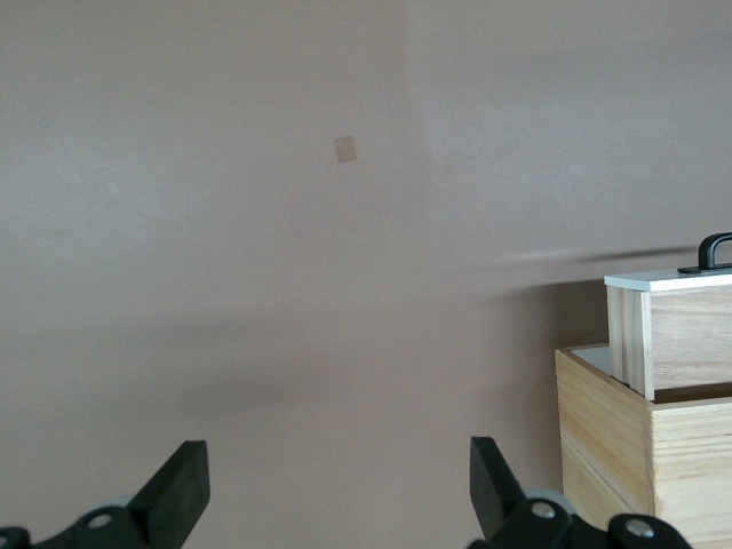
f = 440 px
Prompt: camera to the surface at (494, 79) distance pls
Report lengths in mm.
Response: It's roughly 536 mm from the lens.

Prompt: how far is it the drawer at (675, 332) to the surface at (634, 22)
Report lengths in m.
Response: Approximately 0.373 m.

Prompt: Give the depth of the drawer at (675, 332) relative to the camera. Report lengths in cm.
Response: The camera is 44.2 cm from the drawer at (675, 332).

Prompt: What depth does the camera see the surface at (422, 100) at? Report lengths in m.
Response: The depth is 0.539 m.

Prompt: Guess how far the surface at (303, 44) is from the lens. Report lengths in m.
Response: Approximately 0.531 m.

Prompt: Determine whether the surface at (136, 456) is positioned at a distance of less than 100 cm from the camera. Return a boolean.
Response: true

